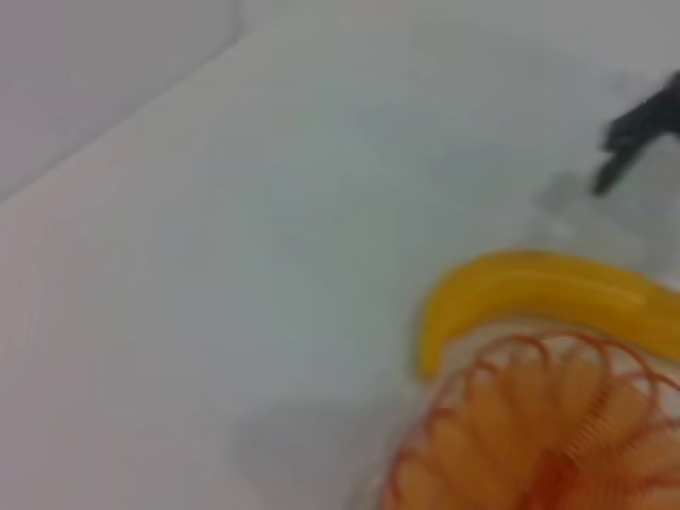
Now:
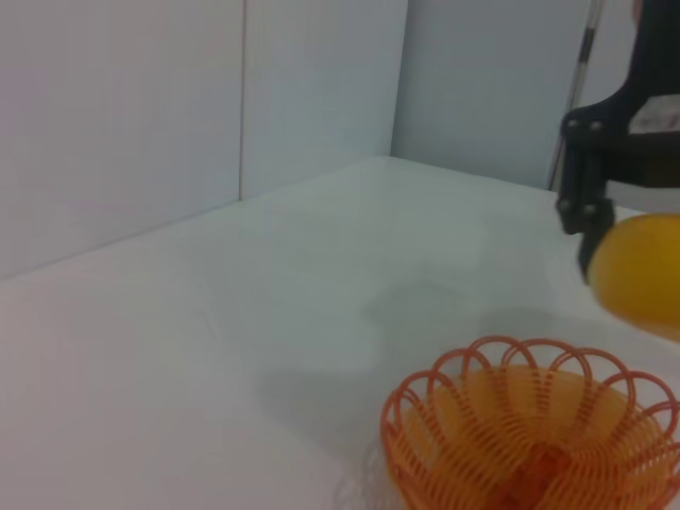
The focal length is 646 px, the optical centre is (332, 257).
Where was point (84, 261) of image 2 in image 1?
[70, 177]
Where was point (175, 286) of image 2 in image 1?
[173, 211]
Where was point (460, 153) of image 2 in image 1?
out of view
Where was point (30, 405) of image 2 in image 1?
[32, 412]
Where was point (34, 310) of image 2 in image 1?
[24, 264]
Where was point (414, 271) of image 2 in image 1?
[444, 161]
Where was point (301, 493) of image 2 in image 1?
out of view
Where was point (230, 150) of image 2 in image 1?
out of view
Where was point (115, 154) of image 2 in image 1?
[79, 46]
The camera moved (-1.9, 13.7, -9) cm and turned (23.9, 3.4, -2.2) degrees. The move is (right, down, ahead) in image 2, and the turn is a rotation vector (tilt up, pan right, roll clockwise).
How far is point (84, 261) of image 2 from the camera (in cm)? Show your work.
Match in image 1: (70, 177)
Lens distortion: small
Without the rotation = (70, 177) rotated by (-23.9, -3.4, 2.2) degrees = (12, 442)
Parallax in y = 442 − 261 = 181 px
Pixels from centre = 442 − 257 = 185 px
Depth = (focal length × move down − pixels from centre × move ahead) / parallax = (646 × 13.7 − 185 × (-9)) / 181 = (8850.2 − (-1665)) / 181 = 10515.2 / 181 = 58.1 cm
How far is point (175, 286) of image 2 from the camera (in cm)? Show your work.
Match in image 1: (173, 211)
Lens distortion: small
Without the rotation = (173, 211) rotated by (-23.9, -3.4, 2.2) degrees = (117, 484)
Parallax in y = 484 − 286 = 198 px
Pixels from centre = 484 − 257 = 227 px
Depth = (focal length × move down − pixels from centre × move ahead) / parallax = (646 × 13.7 − 227 × (-9)) / 198 = (8850.2 − (-2043)) / 198 = 10893.2 / 198 = 55.0 cm
